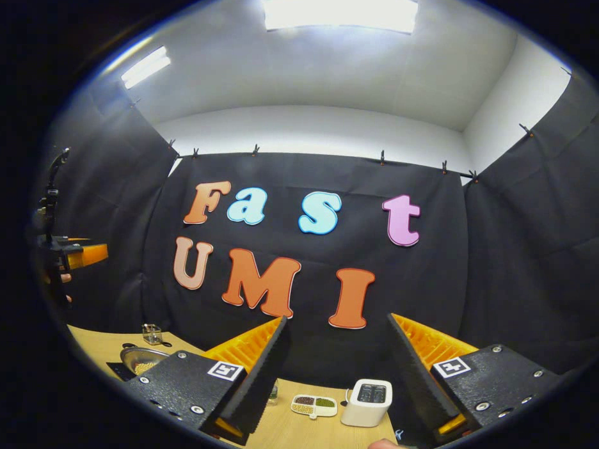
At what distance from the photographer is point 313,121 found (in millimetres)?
1467

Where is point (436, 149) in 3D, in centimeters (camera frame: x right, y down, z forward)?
(108.8, -72.3, 130.1)

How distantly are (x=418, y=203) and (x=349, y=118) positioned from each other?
3.969 feet

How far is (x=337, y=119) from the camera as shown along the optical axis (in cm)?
145.1

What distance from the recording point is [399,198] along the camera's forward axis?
66.3cm

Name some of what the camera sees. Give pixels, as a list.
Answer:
- pot [142,359]

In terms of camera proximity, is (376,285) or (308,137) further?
(308,137)

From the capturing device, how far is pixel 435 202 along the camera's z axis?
643mm

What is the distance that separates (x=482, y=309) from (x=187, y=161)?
146.8 centimetres

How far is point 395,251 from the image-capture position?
614mm

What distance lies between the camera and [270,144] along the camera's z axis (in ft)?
4.76

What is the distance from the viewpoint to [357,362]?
52.2 cm

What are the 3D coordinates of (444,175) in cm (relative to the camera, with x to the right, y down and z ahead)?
(58.2, -23.7, 66.3)

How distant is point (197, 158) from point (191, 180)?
0.15 meters

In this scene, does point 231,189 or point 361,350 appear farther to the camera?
point 231,189

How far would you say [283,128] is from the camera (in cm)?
148.1

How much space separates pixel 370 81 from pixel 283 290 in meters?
1.74
